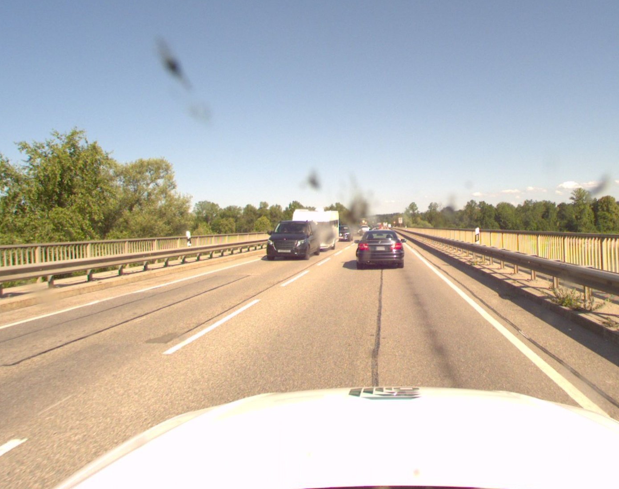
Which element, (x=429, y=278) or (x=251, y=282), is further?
(x=251, y=282)

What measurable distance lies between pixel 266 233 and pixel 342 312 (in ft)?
86.6

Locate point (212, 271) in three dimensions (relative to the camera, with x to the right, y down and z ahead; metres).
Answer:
(-3.19, 0.90, 15.62)

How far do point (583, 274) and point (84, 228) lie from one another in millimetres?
18216

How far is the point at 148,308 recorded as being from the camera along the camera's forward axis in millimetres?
8868

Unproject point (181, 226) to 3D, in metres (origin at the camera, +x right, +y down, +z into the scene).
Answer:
(-7.16, -1.09, 26.46)

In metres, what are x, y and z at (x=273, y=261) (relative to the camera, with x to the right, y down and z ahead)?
(-1.43, 0.72, 19.12)

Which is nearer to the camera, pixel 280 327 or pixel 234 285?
pixel 280 327

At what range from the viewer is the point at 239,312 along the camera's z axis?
8038 mm

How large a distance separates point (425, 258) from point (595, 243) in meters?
9.39

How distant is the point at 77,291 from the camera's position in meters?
11.1

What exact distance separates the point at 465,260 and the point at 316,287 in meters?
6.66

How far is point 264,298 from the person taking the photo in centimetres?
943

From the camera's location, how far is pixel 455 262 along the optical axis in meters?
15.6

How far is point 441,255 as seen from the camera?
18.9m

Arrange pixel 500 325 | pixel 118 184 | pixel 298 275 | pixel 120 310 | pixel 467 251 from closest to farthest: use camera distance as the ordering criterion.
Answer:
pixel 500 325 < pixel 120 310 < pixel 298 275 < pixel 467 251 < pixel 118 184

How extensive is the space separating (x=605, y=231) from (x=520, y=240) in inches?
225

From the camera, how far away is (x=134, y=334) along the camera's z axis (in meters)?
6.86

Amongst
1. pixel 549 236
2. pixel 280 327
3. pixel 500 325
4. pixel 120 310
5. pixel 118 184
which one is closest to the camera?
pixel 500 325

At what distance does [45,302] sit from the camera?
33.1 ft

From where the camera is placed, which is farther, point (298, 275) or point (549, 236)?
point (298, 275)

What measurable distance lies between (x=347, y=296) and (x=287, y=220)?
1342 cm

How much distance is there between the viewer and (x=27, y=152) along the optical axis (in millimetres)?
17952
